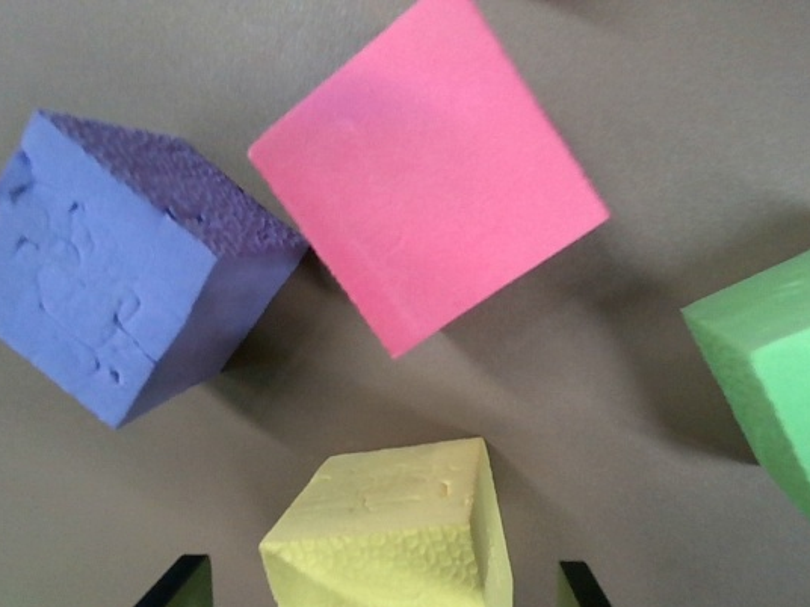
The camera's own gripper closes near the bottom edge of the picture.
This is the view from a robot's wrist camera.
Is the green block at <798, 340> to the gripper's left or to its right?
right
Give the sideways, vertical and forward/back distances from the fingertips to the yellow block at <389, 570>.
right 2 mm, then up 12 mm, then back 13 mm
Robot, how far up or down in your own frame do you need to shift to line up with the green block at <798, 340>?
up 72 mm
